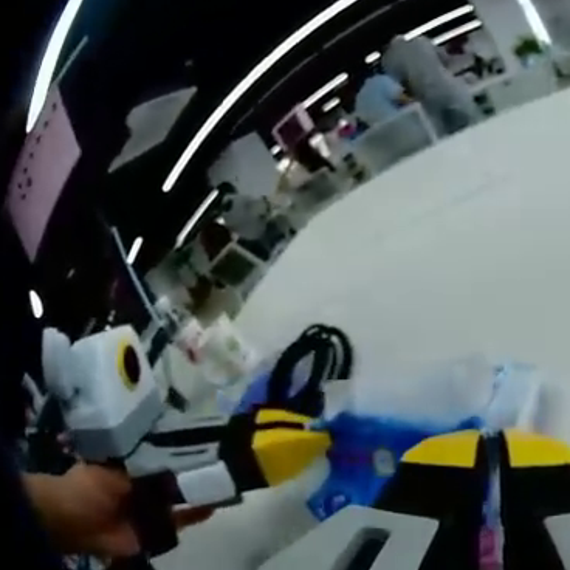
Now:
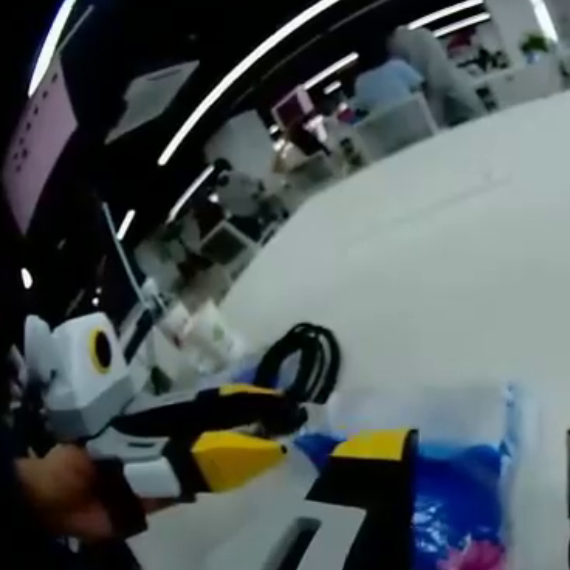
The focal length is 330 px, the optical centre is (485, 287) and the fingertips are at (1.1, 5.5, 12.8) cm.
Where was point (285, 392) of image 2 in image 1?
[299, 392]
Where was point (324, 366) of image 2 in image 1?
[336, 365]
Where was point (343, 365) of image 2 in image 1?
[355, 362]
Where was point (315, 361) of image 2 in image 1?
[327, 361]
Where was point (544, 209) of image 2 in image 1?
[542, 202]
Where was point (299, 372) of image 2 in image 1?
[313, 372]
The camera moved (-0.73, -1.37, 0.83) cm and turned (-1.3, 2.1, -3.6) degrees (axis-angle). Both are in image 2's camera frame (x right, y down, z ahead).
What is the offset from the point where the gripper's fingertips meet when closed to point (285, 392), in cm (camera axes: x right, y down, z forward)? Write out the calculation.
Match in image 1: (299, 392)
Lens distortion: too large to triangulate
Estimated depth ~ 23.1 cm
Right of the camera ~ -16.9 cm
Down from the camera ~ 8.9 cm
Offset = (right, down, depth) - fingertips = (-16.9, 8.9, 23.1) - (1.1, 5.5, 12.8) = (-18.0, 3.4, 10.3) cm
Between the fingers? no
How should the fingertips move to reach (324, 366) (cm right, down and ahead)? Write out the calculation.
Match in image 1: (336, 365)
Lens distortion: too large to triangulate
Estimated depth ~ 25.5 cm
Right of the camera ~ -13.9 cm
Down from the camera ~ 6.8 cm
Offset = (right, down, depth) - fingertips = (-13.9, 6.8, 25.5) - (1.1, 5.5, 12.8) = (-15.0, 1.3, 12.7) cm
Between the fingers? no
